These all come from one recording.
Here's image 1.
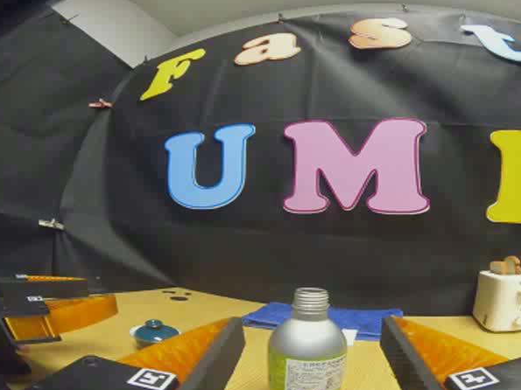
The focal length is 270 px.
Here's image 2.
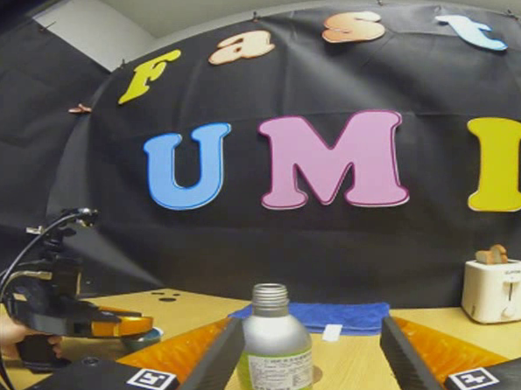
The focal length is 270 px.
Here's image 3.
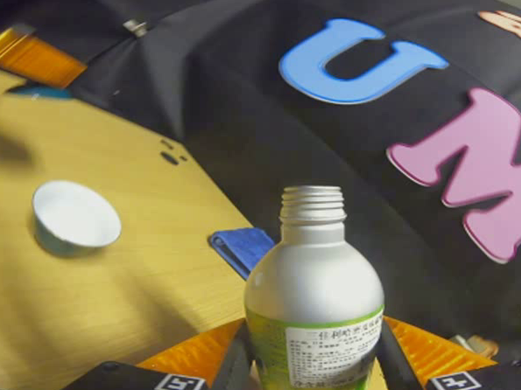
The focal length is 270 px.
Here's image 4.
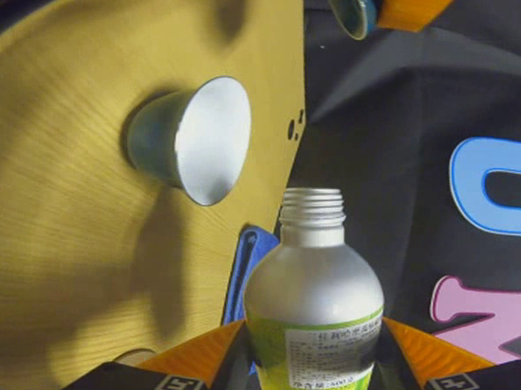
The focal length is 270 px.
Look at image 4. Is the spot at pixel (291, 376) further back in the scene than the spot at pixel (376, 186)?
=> No
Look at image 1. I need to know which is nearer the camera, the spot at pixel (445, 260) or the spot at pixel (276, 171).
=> The spot at pixel (445, 260) is nearer.
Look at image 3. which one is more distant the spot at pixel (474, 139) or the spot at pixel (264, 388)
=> The spot at pixel (474, 139) is the more distant one.
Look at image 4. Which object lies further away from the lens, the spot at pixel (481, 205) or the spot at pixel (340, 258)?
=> The spot at pixel (481, 205) is farther.
